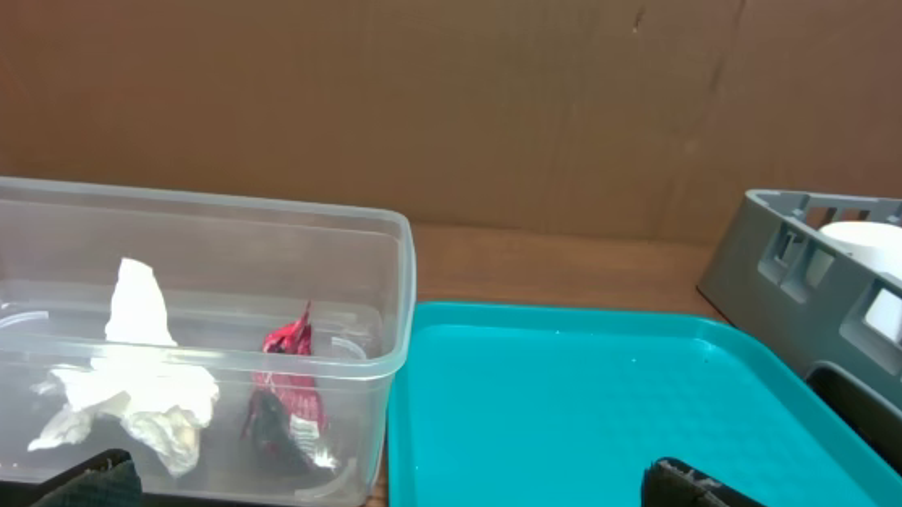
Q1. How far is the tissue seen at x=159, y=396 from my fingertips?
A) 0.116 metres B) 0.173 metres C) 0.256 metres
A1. B)

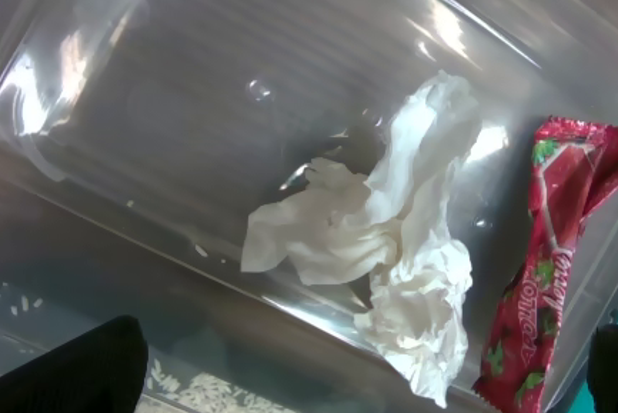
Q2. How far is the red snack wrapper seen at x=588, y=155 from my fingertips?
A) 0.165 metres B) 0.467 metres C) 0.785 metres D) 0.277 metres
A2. A)

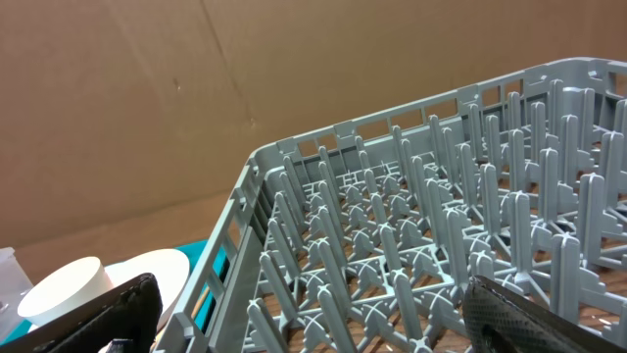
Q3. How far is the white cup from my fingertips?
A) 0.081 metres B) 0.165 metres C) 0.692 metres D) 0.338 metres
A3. D)

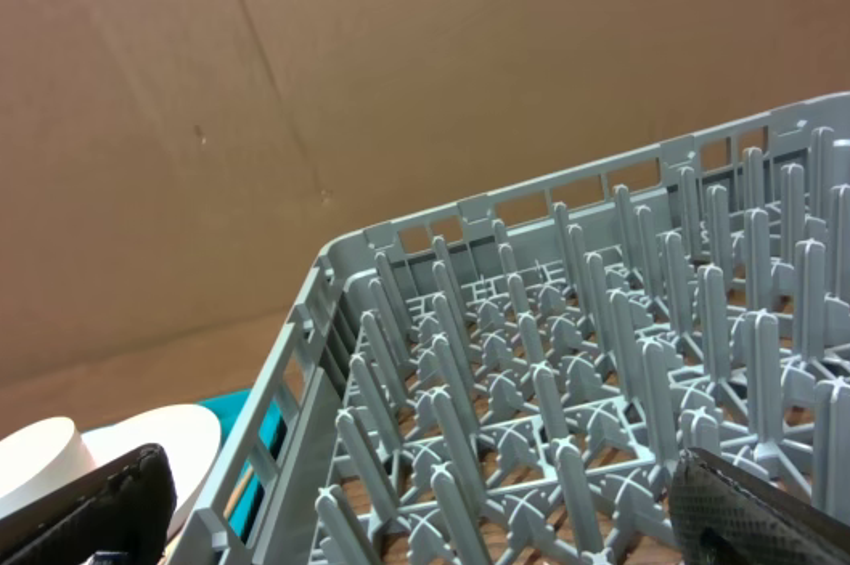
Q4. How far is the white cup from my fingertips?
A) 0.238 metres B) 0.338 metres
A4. B)

